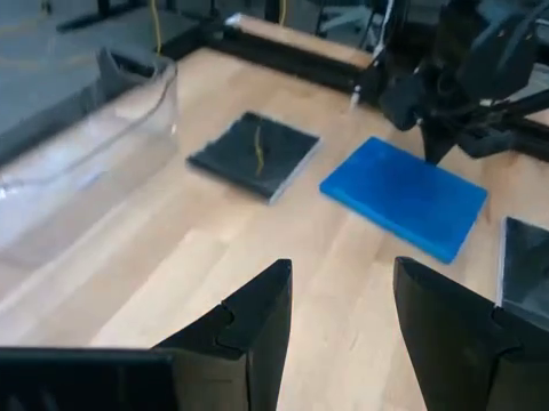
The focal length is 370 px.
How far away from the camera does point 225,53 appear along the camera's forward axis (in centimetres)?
71.7

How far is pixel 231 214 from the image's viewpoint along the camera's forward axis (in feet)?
1.399

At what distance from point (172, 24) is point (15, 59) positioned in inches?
44.84

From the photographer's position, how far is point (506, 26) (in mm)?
300

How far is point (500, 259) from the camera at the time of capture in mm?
403

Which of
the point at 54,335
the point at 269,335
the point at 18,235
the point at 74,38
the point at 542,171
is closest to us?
the point at 269,335

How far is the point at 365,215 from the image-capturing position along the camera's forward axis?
43.7 cm

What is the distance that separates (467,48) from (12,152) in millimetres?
519

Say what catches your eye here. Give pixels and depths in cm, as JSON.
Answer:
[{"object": "blue case", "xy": [406, 196], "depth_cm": 45.6}]

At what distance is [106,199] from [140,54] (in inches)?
7.51

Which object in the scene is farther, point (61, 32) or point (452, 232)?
point (61, 32)

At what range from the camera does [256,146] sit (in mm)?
510

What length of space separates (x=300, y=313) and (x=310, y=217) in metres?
0.124

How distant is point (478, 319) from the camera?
0.212 feet

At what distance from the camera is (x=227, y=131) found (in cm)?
52.9

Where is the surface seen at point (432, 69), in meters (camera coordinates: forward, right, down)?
(0.403, 0.177, -0.153)

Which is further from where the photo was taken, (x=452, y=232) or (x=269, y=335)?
(x=452, y=232)

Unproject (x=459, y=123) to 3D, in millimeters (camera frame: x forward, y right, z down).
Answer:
(409, 211, -93)
